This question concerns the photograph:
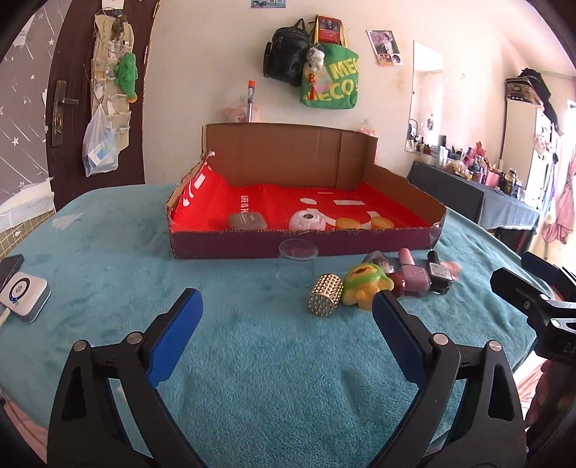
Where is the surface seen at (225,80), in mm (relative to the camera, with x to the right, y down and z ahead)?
(-347, -856, 1036)

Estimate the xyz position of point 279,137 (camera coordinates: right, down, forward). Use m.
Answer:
(-0.014, -0.185, 0.421)

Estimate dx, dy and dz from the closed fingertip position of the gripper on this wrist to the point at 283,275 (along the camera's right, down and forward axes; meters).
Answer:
(-0.002, 0.011, 0.091)

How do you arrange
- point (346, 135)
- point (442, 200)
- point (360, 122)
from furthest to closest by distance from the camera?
1. point (360, 122)
2. point (442, 200)
3. point (346, 135)

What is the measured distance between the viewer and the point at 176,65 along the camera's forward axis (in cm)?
94.2

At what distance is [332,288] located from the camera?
0.175 metres

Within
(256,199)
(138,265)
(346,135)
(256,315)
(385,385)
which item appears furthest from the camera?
(346,135)

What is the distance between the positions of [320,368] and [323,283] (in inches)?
2.81

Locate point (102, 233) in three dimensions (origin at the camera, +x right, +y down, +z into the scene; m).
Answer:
(-0.278, 0.005, 0.251)

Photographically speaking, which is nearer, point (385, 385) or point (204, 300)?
point (385, 385)

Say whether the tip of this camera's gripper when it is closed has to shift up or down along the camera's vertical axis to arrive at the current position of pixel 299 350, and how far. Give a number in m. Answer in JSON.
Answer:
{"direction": "down", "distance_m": 0.052}

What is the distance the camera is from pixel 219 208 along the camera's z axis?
0.331m

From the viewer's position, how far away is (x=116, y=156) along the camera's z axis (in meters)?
0.738

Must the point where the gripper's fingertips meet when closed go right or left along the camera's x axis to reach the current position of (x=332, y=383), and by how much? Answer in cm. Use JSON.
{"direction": "right", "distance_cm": 3.1}

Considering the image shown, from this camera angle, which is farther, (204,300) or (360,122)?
(360,122)

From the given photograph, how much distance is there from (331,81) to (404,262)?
1077 mm

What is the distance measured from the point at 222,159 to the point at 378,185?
0.324 m

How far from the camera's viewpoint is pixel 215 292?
189 mm

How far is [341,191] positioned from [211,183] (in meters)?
0.279

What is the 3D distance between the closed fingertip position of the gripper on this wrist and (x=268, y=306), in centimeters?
6.2

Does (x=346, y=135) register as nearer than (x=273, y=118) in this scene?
Yes

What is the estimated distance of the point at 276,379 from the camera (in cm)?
12.0

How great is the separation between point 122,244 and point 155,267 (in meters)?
0.083

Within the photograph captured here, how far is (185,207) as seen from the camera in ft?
0.876

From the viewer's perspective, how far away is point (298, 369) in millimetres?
128

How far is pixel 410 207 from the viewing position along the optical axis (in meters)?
0.333

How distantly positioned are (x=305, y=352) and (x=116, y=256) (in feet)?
0.772
